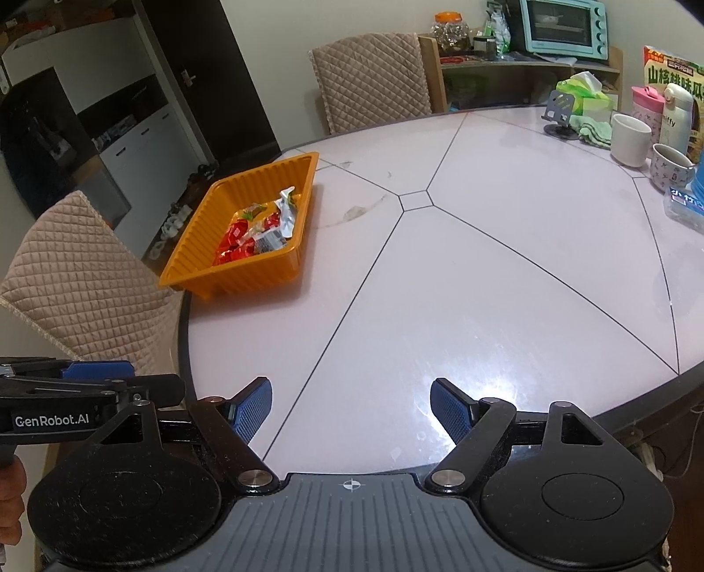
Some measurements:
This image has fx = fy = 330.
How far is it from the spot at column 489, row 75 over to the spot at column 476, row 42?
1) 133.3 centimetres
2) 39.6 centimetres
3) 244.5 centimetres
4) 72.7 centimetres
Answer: 2) 39.6 centimetres
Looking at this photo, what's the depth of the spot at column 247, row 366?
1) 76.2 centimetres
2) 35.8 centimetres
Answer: 2) 35.8 centimetres
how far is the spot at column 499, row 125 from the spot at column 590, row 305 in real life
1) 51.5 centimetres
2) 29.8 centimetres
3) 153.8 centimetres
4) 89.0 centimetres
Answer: 1) 51.5 centimetres
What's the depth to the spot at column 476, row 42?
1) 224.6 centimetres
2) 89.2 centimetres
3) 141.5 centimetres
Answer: 2) 89.2 centimetres
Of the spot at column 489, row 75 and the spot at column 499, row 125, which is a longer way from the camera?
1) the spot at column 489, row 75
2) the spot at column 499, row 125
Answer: 1) the spot at column 489, row 75
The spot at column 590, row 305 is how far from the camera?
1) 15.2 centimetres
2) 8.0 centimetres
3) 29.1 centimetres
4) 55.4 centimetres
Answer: 3) 29.1 centimetres
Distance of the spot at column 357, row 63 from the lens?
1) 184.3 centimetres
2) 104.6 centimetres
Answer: 2) 104.6 centimetres
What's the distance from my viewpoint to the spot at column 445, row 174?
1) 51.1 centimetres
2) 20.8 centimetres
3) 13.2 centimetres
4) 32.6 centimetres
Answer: 1) 51.1 centimetres
